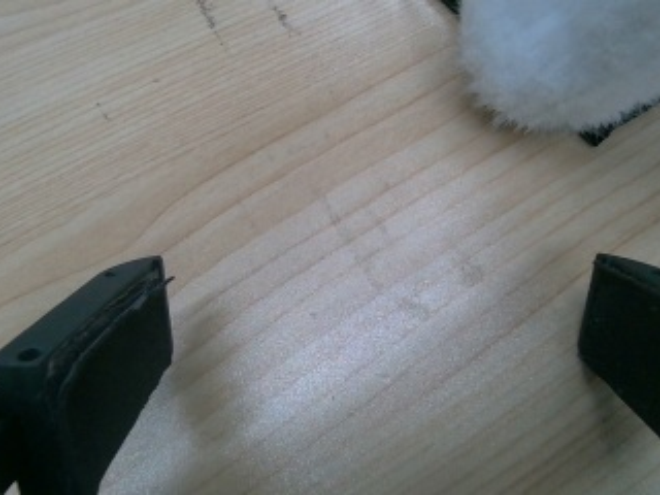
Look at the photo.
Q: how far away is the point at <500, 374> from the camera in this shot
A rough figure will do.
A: 10 centimetres
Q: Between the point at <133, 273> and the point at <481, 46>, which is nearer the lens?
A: the point at <133, 273>
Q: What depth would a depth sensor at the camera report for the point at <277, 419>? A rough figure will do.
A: 10 centimetres
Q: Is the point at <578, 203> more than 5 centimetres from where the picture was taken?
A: yes
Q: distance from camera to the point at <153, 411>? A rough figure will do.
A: 10 centimetres
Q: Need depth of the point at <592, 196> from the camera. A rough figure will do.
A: 11 centimetres
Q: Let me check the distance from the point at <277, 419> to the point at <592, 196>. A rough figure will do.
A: 9 centimetres
